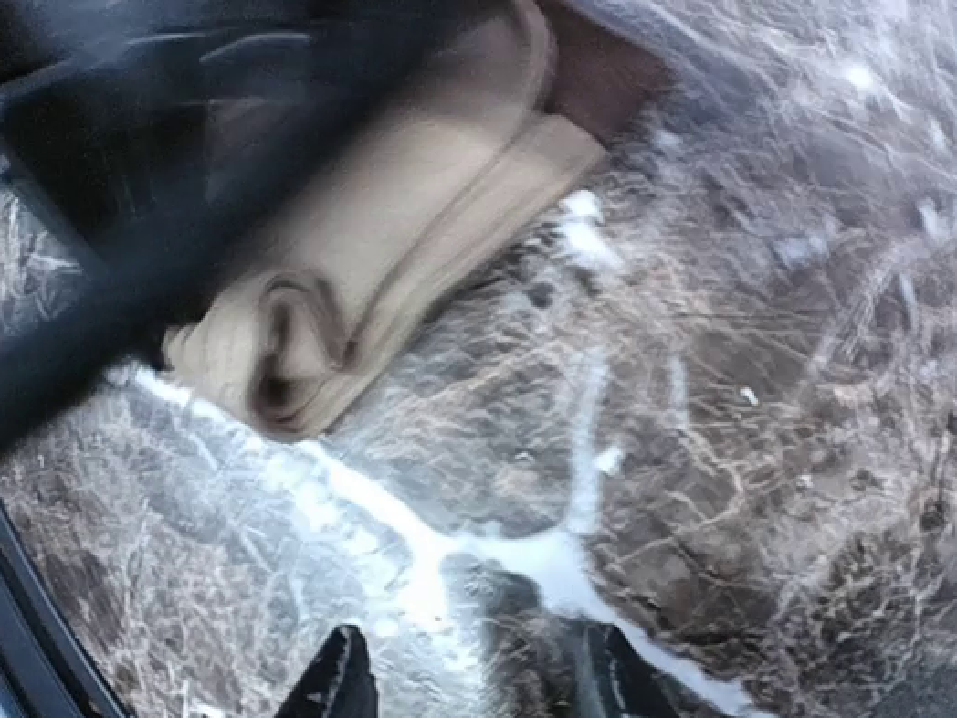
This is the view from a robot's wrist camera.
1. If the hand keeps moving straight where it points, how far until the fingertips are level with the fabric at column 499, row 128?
10 centimetres forward.
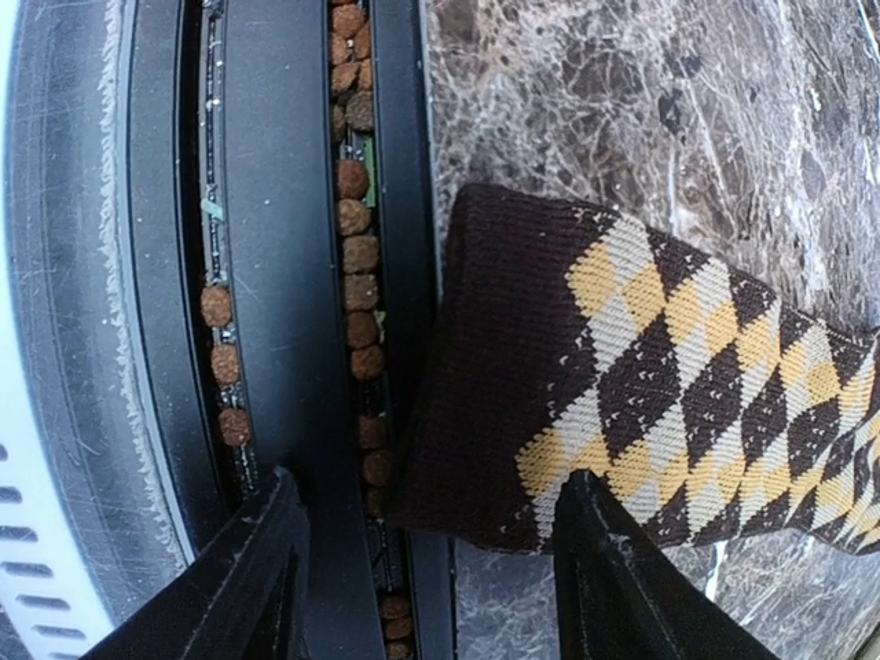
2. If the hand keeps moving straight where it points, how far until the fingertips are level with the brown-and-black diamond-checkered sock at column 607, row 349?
3 centimetres forward.
